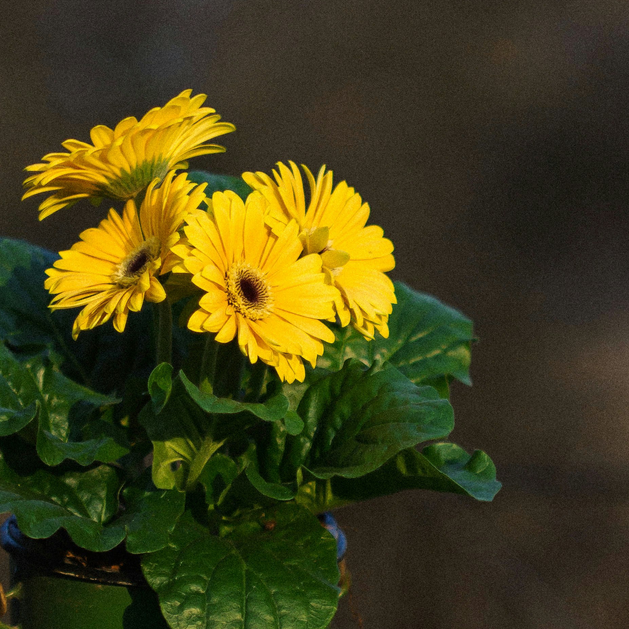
Say how far the bouquet of yellow flowers at pixel (189,381) is from the yellow gerbera daisy at pixel (125,154). Use centimeters. Round it.
=> Approximately 8 centimeters
What's the span of the yellow gerbera daisy at pixel (125,154) along its longest direction? Use centimeters. Round it.
=> Approximately 7 centimeters
